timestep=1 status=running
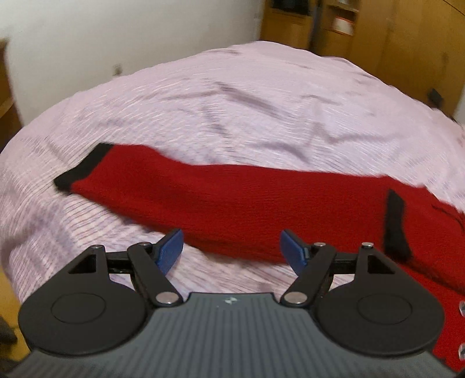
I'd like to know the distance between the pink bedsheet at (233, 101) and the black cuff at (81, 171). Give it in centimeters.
~31.1cm

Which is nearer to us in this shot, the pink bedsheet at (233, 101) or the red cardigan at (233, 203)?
Pretty sure it's the red cardigan.

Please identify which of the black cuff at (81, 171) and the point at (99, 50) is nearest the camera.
Pretty sure it's the black cuff at (81, 171).

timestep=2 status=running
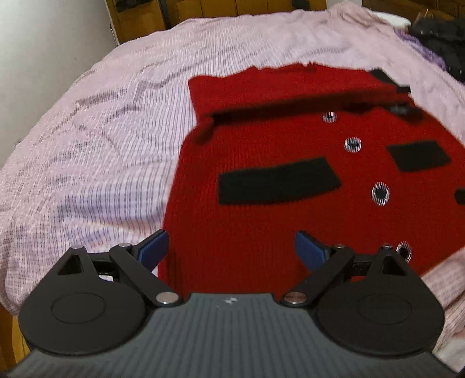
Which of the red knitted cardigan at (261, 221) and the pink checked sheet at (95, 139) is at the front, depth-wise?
It looks like the red knitted cardigan is nearer.

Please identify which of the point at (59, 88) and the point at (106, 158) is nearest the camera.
The point at (106, 158) is the nearer one.

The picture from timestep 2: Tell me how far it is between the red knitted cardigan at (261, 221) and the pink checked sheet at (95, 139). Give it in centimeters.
Somewhere around 34.3cm.

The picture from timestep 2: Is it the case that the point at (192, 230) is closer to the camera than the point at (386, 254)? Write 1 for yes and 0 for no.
0

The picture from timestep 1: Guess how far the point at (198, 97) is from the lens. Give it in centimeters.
43.5cm.

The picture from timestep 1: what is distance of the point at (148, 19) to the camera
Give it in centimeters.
The point at (148, 19) sits about 132.8cm away.

